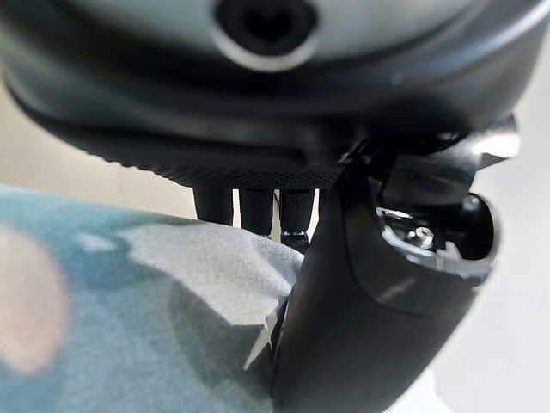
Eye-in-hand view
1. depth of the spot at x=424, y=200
7 cm.
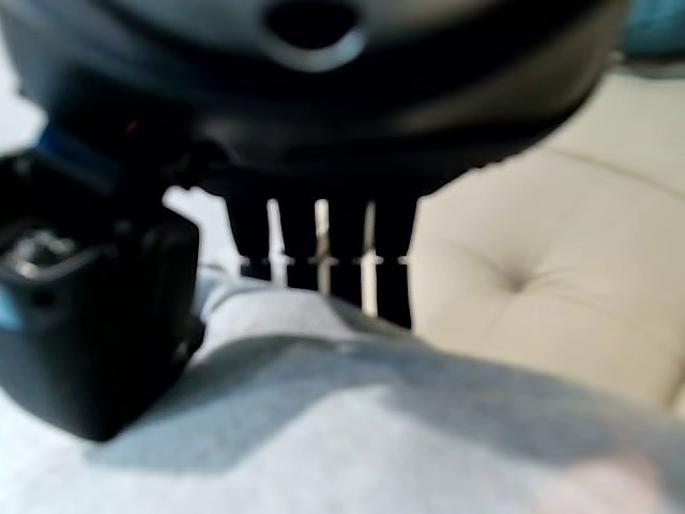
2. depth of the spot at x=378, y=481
7 cm.
